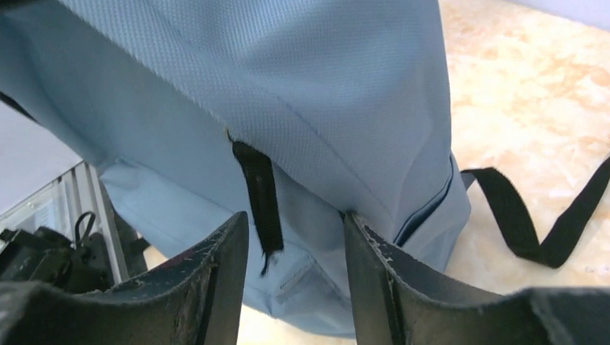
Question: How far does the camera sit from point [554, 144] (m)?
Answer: Somewhere near 0.401 meters.

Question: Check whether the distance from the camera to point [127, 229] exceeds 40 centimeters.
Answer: yes

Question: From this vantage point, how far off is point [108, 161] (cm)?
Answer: Its depth is about 29.8 centimeters.

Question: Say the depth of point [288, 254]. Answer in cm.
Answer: About 19.3 centimeters.

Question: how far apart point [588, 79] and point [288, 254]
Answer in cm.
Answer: About 47.2 centimeters, straight-line.

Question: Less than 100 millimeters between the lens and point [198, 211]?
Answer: no

